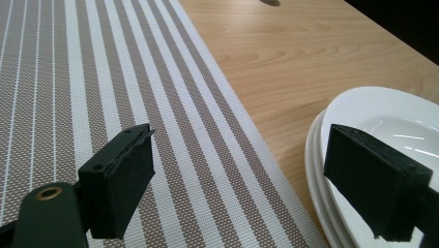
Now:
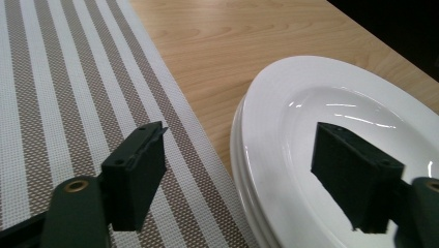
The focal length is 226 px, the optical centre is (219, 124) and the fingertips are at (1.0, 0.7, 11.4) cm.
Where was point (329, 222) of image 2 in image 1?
out of view
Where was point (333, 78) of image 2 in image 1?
[397, 109]
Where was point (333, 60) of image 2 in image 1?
[394, 90]
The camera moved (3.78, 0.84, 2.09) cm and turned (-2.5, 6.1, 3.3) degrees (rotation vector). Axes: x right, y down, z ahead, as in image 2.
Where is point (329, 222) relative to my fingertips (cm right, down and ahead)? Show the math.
Match in image 1: out of view, so can't triangulate
Depth ~ 15.6 cm
Right of the camera ~ 7.7 cm
Down from the camera ~ 6.9 cm
From the fingertips = (right, down, depth) - fingertips = (7.7, 6.9, 15.6) - (1.0, 0.7, 11.4) = (6.7, 6.2, 4.2) cm
Would the fingertips close on that exact spot? no
